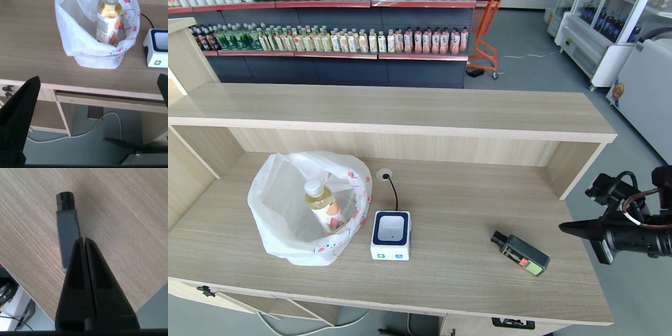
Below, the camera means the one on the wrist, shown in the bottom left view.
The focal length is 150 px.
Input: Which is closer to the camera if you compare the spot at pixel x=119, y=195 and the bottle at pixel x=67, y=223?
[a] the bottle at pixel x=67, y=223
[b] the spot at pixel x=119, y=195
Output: a
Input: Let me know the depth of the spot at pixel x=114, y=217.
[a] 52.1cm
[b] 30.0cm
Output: b
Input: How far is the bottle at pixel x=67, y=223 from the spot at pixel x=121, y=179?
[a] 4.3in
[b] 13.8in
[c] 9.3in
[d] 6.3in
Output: d
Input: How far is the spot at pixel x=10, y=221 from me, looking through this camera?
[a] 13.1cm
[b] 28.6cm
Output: b
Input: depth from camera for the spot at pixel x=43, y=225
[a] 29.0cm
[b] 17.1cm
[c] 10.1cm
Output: a
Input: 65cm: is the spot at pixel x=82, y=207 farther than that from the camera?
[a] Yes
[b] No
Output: b
